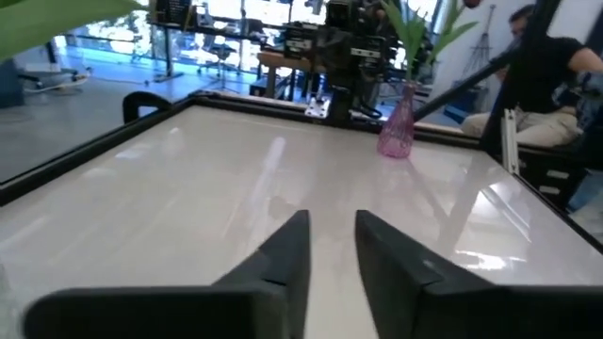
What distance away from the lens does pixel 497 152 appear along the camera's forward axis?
69.6 cm

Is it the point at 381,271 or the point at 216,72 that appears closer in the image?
the point at 381,271

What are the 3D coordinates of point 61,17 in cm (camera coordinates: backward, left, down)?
(-11.1, 8.9, -5.7)

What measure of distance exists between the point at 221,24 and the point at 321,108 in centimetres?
356.4

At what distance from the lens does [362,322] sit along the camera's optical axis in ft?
0.86

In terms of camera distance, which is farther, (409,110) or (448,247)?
(409,110)

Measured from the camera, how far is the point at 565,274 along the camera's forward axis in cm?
35.5

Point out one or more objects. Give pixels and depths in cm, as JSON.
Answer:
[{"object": "table", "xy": [433, 198], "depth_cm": 48.2}]

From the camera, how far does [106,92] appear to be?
136.25 inches

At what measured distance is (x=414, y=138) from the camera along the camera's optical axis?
0.73 metres

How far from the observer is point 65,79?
137.17 inches

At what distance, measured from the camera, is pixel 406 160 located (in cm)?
60.6

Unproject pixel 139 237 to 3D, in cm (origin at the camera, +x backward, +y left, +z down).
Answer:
(-31.7, 17.2, 6.8)

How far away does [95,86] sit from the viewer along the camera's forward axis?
3618 mm

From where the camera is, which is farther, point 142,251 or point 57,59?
point 57,59

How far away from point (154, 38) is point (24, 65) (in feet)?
4.88

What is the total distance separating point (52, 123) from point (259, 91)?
1.77 metres

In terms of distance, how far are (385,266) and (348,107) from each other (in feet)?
2.19
